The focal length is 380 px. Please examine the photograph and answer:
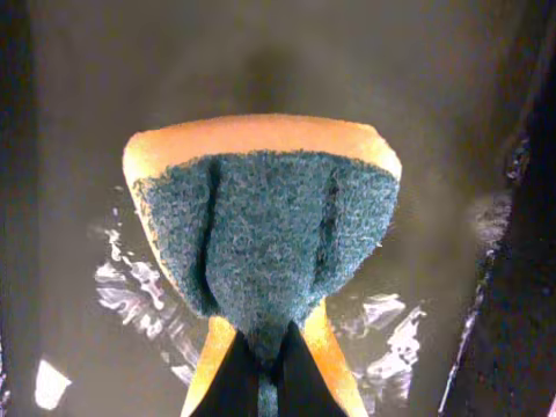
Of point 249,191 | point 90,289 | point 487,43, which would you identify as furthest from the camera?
point 90,289

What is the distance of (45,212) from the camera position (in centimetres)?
12.8

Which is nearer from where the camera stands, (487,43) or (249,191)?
(249,191)

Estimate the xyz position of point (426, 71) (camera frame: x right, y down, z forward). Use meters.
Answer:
(0.046, -0.042, 0.116)

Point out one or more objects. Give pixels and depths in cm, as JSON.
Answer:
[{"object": "sponge", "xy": [265, 220], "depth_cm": 8.2}]

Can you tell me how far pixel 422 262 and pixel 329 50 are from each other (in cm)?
7.8

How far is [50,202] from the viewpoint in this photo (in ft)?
0.42

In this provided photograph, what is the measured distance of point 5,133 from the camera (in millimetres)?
120

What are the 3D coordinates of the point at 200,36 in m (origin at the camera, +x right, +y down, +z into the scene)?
(-0.023, -0.052, 0.113)

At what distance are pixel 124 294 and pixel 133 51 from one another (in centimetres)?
8.4

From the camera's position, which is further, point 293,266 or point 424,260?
point 424,260

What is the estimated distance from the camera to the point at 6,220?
5.04 inches

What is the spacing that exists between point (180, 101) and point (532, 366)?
13.4 centimetres

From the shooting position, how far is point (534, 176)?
117mm

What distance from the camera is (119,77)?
116 mm

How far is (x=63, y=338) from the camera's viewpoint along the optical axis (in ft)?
0.46

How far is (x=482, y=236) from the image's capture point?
130mm

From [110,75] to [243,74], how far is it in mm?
42
